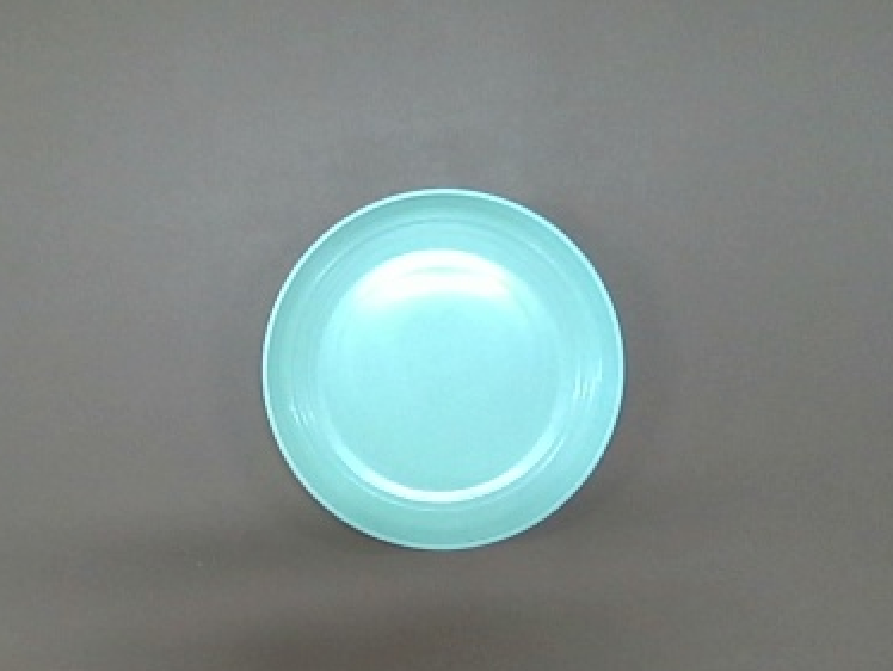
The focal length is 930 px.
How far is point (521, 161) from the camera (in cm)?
51.8
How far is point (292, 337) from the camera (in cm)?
51.7
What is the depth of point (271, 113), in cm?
52.1
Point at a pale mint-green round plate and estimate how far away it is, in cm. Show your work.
Pixel: (445, 342)
Edges: (442, 189), (442, 548)
Size in pixels = 548 - 189 = 359 px
Actual size ≈ 19.8 cm
Depth = focal length × actual size / size in pixels = 930 × 19.8 / 359 = 51.3 cm
